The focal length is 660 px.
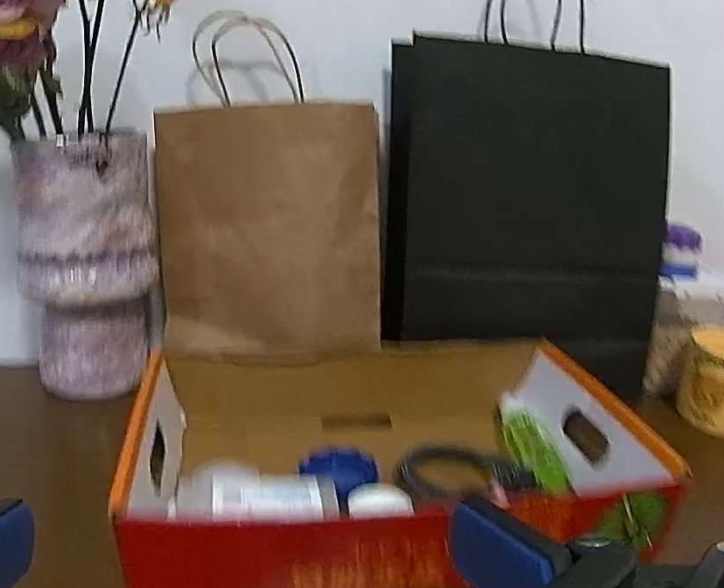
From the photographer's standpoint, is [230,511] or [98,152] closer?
[230,511]

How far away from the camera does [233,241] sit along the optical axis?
58.5 centimetres

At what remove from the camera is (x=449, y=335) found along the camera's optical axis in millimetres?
574

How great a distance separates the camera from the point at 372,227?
597 millimetres

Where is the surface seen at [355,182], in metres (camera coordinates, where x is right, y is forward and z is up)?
(-0.004, 0.589, 0.101)

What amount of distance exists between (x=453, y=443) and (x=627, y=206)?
271 millimetres

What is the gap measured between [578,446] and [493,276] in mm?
170

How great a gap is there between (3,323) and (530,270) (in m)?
0.551

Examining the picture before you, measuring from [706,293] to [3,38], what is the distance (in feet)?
2.149

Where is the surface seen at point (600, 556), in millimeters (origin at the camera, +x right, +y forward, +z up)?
(40, 93, -40)

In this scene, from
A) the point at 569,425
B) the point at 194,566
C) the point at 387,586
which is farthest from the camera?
the point at 569,425

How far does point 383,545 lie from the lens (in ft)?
1.027

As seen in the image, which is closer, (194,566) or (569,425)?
(194,566)

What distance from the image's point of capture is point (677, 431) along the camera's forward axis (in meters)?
0.556

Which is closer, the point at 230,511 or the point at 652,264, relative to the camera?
the point at 230,511

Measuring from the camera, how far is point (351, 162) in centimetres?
58.5

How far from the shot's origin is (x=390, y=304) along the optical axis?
60.5 centimetres

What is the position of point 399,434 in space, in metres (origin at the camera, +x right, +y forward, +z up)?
(0.032, 0.530, -0.114)

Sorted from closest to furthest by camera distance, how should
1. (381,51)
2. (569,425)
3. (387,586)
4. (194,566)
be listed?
(194,566)
(387,586)
(569,425)
(381,51)

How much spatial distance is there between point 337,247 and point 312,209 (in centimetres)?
4.1

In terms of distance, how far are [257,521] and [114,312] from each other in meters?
0.322

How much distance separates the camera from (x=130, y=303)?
56.5 cm

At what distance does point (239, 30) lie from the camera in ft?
1.950
